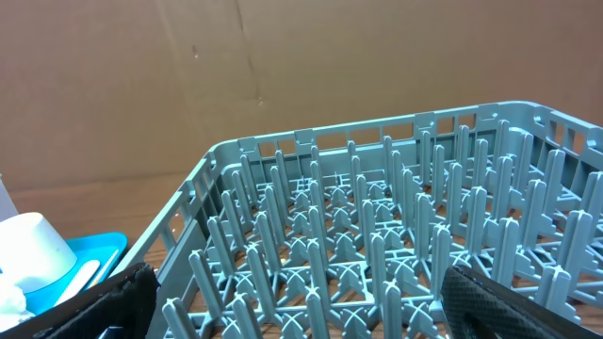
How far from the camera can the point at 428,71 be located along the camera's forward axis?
541 millimetres

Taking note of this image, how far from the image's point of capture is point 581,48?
1.650ft

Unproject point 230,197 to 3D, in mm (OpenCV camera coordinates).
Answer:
(-85, 36, 381)

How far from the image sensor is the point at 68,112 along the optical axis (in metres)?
0.648

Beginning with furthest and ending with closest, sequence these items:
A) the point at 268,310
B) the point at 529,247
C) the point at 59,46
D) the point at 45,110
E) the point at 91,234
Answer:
the point at 45,110 → the point at 59,46 → the point at 91,234 → the point at 529,247 → the point at 268,310

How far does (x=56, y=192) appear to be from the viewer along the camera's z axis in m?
0.708

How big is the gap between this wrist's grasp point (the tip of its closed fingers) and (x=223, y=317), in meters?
0.238

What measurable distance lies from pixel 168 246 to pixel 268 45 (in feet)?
1.269

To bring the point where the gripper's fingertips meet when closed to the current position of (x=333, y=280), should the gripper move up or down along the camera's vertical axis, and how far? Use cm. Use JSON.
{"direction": "down", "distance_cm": 8.5}

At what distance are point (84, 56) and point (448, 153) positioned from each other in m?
0.690

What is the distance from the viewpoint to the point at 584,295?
0.846ft

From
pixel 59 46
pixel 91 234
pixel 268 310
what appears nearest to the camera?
pixel 268 310

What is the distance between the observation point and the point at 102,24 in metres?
0.560

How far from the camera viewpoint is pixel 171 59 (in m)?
0.576

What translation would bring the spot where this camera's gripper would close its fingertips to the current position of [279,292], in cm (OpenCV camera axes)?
(-2.0, 9.7, 22.8)

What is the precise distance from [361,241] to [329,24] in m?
0.371

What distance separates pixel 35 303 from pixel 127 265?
9.24 inches

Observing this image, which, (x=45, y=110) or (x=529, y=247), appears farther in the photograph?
(x=45, y=110)

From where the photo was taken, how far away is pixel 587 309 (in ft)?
0.836

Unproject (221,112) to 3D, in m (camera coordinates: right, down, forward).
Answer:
(-0.154, -0.112, 0.611)

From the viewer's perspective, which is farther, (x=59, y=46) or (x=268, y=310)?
(x=59, y=46)

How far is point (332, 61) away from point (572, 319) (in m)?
0.466

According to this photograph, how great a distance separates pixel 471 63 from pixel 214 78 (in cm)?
46.6

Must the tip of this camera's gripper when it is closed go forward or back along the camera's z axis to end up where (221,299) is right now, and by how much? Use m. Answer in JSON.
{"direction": "forward", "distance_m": 0.204}

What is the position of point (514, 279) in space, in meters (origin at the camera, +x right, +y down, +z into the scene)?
(0.210, 0.108, 0.294)

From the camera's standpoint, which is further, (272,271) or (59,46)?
(59,46)

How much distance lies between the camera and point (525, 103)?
1.419ft
